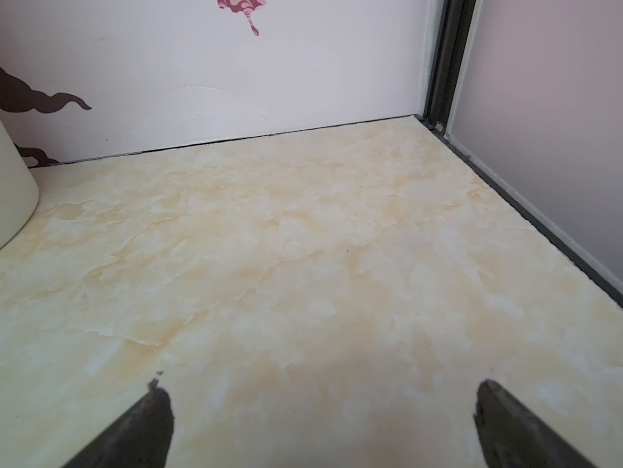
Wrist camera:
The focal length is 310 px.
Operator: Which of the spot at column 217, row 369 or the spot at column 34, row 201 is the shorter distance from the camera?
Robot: the spot at column 217, row 369
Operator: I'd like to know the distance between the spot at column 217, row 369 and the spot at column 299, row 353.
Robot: about 2.0 inches
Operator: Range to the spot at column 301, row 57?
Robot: about 16.9 inches
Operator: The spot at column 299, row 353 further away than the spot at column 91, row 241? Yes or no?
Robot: no
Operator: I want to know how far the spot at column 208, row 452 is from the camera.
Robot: about 6.7 inches
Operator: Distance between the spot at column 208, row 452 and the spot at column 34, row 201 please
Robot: about 12.3 inches
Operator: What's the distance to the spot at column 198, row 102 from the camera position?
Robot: about 16.9 inches
